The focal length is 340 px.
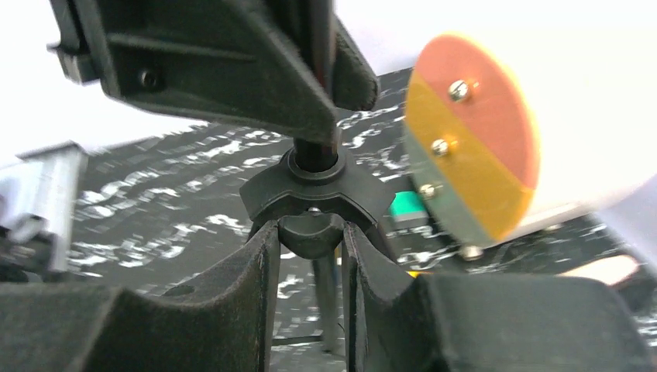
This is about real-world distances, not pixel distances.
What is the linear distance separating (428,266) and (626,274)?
228mm

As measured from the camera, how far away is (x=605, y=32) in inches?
12.29

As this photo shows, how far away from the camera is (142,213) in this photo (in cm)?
51.1

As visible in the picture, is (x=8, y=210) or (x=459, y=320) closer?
(x=459, y=320)

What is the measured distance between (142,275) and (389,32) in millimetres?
648

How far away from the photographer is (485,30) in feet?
1.039

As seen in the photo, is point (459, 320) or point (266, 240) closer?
point (459, 320)

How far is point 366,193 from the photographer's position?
14.8 cm

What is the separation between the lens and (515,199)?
0.304 metres

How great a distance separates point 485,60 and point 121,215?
528 mm

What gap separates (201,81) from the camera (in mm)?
118

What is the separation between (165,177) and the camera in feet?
1.838

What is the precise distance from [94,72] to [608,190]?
1.391 ft

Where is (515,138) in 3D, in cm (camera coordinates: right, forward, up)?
(16.0, 28.6, 4.4)

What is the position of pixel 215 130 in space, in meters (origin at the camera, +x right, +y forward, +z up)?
(-0.215, 0.635, 0.111)

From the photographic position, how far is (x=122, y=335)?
0.042 meters

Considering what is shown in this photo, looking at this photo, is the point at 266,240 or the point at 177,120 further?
the point at 177,120
